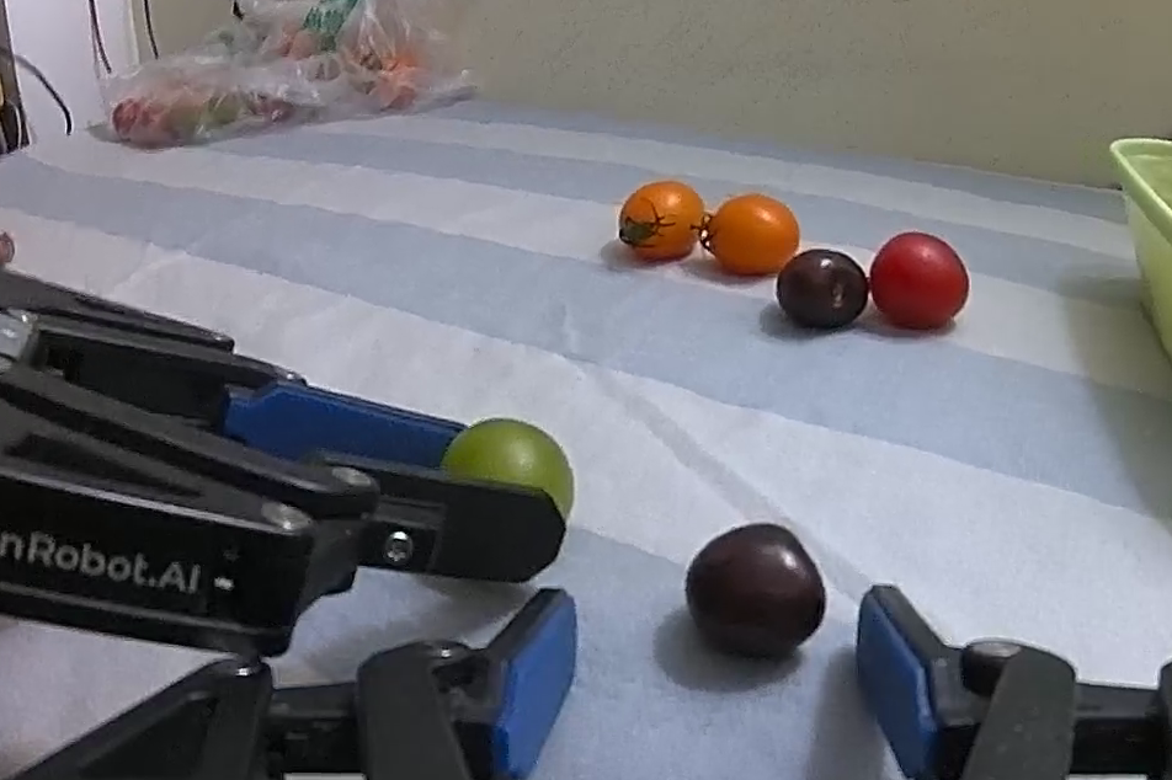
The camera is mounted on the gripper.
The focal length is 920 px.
After exchanging the two side halves of this picture, would the left half contain the red tomato at pixel column 916, row 277?
Yes
Would cropping away the right half of this picture keep the red tomato at pixel column 916, row 277 in view?
No
